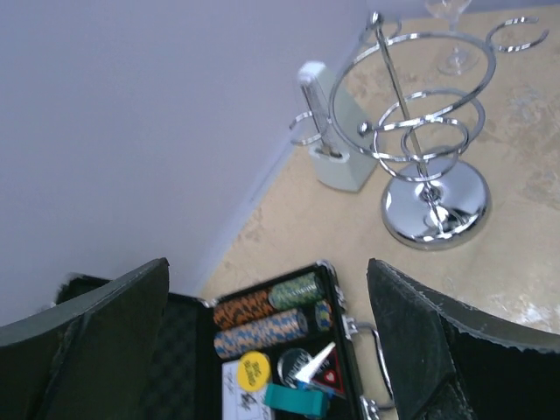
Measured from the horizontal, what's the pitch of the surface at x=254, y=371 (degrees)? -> 4
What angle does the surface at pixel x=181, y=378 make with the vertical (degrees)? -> 23
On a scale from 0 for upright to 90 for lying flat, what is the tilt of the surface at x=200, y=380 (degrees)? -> 63
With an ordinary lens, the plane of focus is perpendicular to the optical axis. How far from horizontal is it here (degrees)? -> 44
